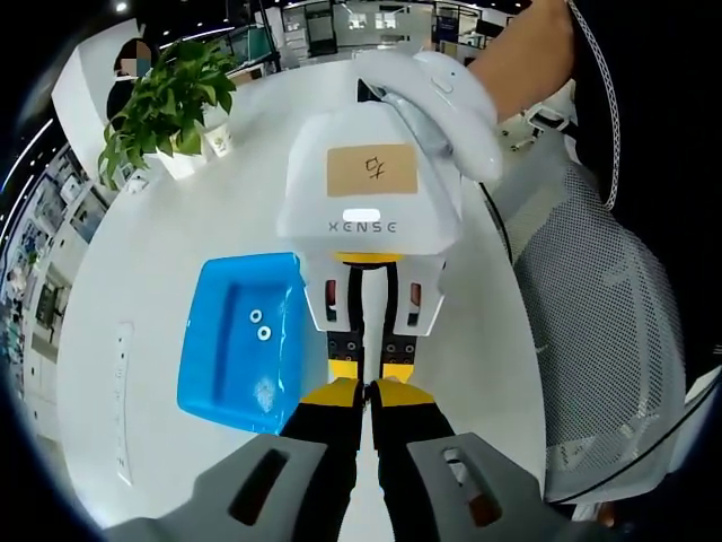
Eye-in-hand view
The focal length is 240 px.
From this vantage point, how far off is the container at <216, 366>?
Answer:
around 214 millimetres
Which is further off, point <265, 340> or point <367, 245>?
Answer:
point <265, 340>
Is point <234, 381> set back farther from the camera than point <227, 295>?
Answer:
no
the depth at point <525, 171>?
Answer:
around 250 millimetres
Which of these two is further from the camera: point <326, 120>, point <223, 116>?
Answer:
point <223, 116>
Give me the direct distance from the container at <216, 366> to point <234, 381>.
Answer:
around 29 millimetres
